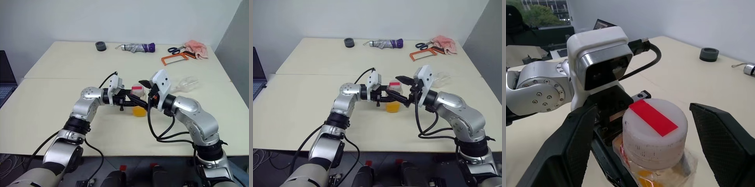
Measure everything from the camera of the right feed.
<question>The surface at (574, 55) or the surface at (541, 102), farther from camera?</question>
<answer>surface at (541, 102)</answer>
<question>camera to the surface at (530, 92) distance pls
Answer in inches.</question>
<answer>7.5</answer>
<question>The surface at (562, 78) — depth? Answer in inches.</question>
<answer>7.9</answer>
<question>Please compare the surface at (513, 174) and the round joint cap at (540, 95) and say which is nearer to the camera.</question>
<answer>round joint cap at (540, 95)</answer>
